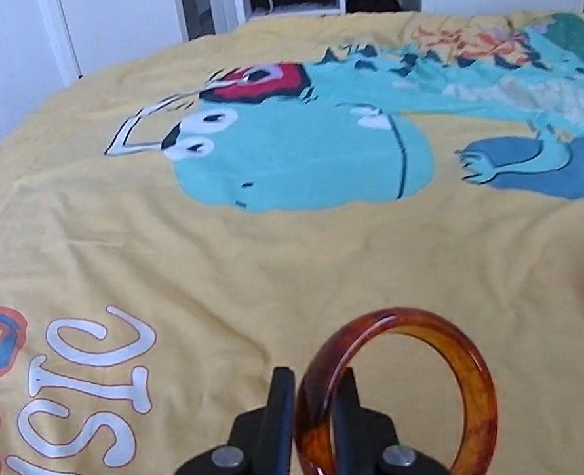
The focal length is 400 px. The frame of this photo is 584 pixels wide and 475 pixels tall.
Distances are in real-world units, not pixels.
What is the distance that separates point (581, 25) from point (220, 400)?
3.820ft

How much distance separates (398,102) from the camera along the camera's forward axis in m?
0.57

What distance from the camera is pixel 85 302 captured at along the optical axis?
1.111ft

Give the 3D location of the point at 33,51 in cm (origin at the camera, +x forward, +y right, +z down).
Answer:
(165.4, -137.4, -101.6)

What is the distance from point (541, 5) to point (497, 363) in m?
1.60

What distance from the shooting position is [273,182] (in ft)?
1.46

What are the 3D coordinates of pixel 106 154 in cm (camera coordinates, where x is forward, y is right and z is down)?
(56.0, -28.2, -13.0)

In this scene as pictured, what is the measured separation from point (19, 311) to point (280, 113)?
43.1cm

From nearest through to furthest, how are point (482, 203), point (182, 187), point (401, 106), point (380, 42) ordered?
point (482, 203), point (182, 187), point (401, 106), point (380, 42)

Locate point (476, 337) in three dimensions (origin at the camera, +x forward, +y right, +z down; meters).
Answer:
(0.280, 0.142, 0.075)

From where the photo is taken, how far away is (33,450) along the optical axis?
230 millimetres

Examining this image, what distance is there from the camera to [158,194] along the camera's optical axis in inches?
17.83

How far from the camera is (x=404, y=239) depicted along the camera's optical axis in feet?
1.17

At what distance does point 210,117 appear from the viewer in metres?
0.60

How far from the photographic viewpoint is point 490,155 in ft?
1.46

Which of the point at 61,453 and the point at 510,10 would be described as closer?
the point at 61,453

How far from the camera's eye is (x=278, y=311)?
316mm

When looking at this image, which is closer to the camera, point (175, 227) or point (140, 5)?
point (175, 227)

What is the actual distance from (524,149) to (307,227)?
0.31m

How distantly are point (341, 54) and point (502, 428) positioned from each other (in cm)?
70.2

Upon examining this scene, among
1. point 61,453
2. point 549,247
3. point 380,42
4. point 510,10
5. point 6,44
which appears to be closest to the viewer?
point 61,453

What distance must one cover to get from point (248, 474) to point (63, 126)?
83.7 centimetres

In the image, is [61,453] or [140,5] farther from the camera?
[140,5]
